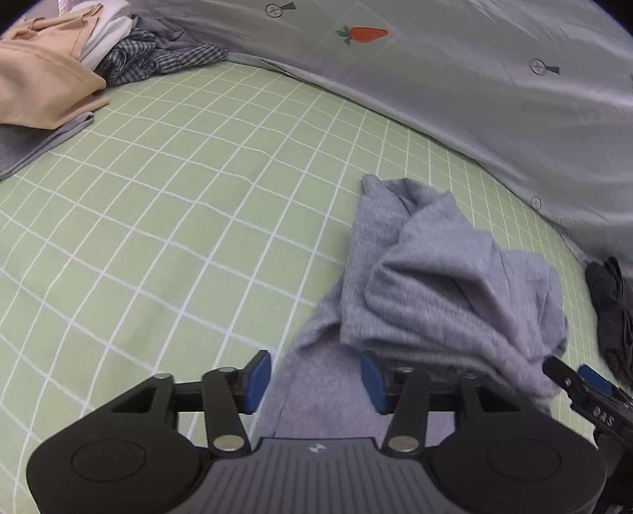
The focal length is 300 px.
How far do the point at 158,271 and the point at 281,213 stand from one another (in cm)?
11.6

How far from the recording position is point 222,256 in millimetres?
219

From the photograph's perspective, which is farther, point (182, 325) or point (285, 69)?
point (285, 69)

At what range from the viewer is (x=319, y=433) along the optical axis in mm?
177

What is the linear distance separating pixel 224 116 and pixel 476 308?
12.98 inches

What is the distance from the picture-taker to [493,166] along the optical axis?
17.00 inches

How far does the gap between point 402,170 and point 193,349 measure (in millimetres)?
317

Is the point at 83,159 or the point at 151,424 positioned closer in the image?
the point at 151,424

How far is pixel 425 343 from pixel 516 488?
6.08 inches

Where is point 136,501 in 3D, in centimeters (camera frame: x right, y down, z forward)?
(-3.3, 4.0, 3.7)

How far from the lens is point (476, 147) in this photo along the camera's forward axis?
1.365ft

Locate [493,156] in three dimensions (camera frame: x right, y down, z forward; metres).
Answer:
(0.323, -0.235, 0.418)

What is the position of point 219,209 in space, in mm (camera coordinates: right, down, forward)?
(-80, -67, 237)

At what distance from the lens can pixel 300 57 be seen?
1.183ft

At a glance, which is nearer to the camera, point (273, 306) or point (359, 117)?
point (273, 306)

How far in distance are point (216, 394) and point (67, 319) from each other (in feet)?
0.544

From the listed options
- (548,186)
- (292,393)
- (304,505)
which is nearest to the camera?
(304,505)

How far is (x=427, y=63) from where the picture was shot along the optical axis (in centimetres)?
31.5

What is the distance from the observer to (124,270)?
0.618ft

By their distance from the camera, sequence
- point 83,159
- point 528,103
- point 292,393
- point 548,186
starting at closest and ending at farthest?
1. point 292,393
2. point 83,159
3. point 528,103
4. point 548,186

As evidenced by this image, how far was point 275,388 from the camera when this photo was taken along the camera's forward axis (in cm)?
18.5

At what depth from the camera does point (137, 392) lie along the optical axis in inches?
3.11

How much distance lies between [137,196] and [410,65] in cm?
40.4
